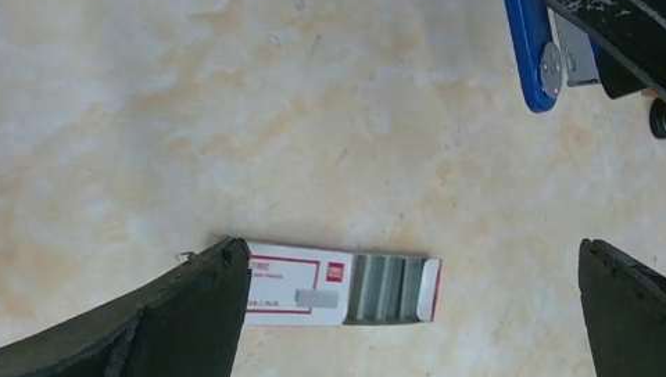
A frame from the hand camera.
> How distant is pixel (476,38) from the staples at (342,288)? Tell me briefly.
Somewhere around 175 mm.
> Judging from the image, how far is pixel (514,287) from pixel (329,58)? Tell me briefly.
They're about 205 mm apart.
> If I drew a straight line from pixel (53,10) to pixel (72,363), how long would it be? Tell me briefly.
204 mm
